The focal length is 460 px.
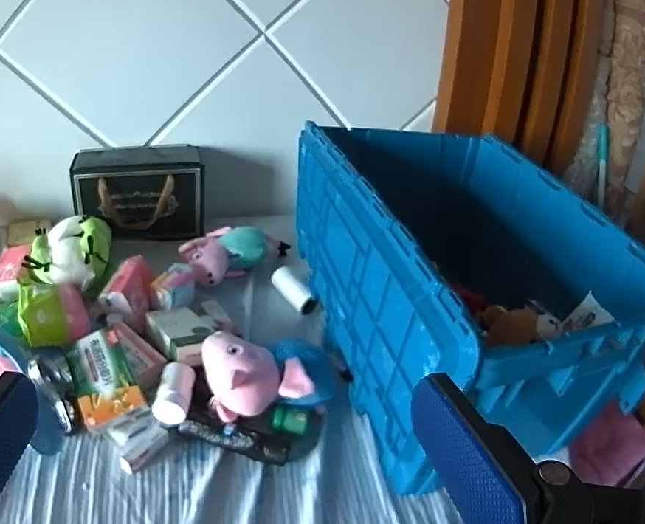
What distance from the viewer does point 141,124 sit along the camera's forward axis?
0.900 m

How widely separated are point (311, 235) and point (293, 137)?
1.334 ft

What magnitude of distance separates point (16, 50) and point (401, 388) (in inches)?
36.87

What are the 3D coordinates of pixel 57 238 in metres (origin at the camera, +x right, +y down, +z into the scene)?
(-0.481, -0.042, 0.730)

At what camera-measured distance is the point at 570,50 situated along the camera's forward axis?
1.018 meters

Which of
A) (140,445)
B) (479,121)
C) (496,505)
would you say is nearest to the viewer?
(496,505)

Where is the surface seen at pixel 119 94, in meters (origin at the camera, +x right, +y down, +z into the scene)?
(-0.421, -0.358, 0.848)

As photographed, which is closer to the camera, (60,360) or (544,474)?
(544,474)

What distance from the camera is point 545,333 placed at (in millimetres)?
530

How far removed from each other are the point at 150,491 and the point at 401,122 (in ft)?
3.224

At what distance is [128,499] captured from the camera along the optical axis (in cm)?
45.3

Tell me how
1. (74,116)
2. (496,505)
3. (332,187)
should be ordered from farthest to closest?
(74,116) → (332,187) → (496,505)

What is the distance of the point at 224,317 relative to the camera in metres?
0.740

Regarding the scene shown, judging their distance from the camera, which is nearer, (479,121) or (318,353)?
(318,353)

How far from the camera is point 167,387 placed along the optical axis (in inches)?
20.93

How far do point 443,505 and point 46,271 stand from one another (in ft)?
2.248

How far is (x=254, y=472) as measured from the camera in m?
0.523

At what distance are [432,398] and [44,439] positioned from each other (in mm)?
532

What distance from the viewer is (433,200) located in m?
0.912

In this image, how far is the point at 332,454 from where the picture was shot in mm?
565

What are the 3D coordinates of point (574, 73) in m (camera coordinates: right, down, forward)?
(0.719, -0.489, 1.034)

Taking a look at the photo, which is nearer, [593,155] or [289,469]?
[289,469]

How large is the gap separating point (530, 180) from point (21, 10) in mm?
1041
